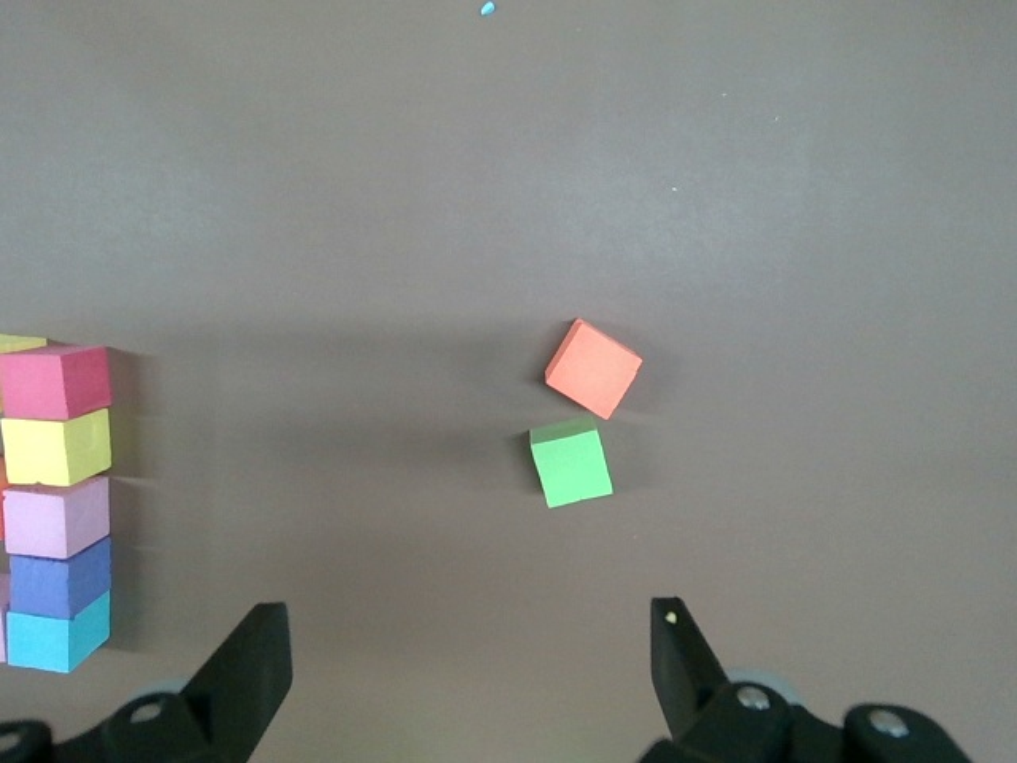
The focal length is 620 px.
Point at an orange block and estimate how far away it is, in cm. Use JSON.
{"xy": [591, 369], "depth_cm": 51.5}
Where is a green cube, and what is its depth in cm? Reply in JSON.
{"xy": [566, 449], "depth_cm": 52.9}
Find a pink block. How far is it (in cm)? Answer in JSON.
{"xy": [51, 523], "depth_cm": 56.2}
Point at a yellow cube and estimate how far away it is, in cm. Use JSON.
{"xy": [58, 453], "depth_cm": 55.0}
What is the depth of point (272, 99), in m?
0.543
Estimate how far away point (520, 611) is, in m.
0.623
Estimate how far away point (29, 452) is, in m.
0.552
